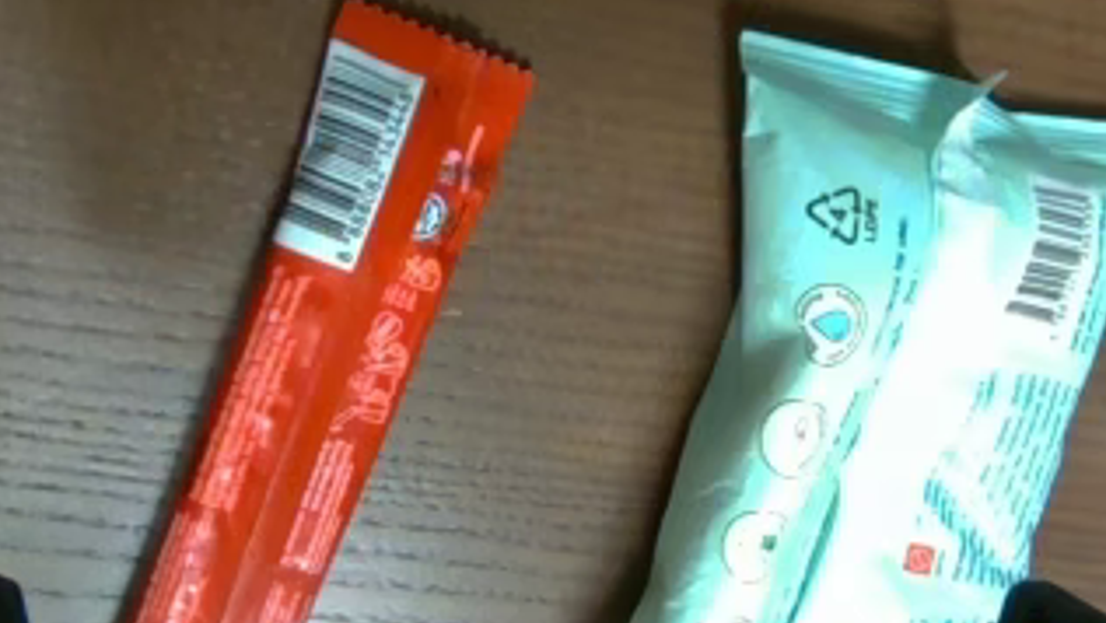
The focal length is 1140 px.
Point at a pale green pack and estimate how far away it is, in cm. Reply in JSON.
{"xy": [946, 211], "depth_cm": 18.4}
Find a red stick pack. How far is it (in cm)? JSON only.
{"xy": [414, 106], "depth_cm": 18.0}
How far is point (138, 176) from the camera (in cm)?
18.0
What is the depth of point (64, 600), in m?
0.19
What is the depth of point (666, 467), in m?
0.21
